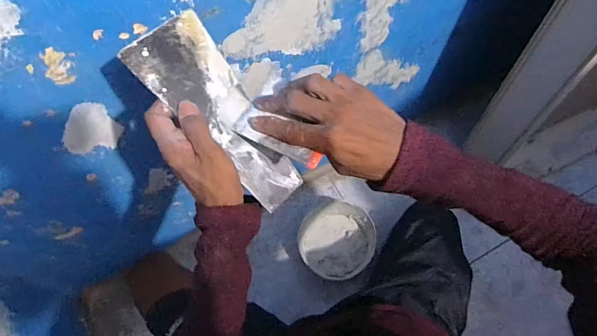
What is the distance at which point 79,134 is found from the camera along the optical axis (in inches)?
19.85

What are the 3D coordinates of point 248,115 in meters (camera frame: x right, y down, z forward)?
(-0.052, -0.054, 0.396)

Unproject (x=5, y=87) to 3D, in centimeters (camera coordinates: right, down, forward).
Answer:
(-30.7, -8.4, 39.8)

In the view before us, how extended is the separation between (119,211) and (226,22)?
42.9 cm

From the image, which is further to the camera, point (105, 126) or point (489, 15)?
point (489, 15)

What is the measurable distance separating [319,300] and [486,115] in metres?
0.580

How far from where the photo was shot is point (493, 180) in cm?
36.0

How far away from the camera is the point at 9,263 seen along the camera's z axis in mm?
646

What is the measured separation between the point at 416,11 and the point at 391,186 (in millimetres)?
439

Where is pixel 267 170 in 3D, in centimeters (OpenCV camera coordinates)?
(-3.4, 0.3, 41.2)

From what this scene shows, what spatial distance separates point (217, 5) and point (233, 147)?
178 mm

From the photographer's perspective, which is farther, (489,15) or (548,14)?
(489,15)

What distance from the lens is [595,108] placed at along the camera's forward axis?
3.504 ft

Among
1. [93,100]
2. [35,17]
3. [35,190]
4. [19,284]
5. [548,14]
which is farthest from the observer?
[19,284]

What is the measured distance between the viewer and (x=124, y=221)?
74.0 centimetres

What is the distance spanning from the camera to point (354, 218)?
974 mm

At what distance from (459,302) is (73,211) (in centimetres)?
72.1

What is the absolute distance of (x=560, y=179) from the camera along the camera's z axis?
1.018m

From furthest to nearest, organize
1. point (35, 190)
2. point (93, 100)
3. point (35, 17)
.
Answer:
point (35, 190)
point (93, 100)
point (35, 17)

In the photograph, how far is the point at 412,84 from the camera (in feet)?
2.939

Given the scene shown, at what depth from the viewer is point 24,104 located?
42.3 centimetres

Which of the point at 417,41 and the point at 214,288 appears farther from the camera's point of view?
the point at 417,41

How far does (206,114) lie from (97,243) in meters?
0.503
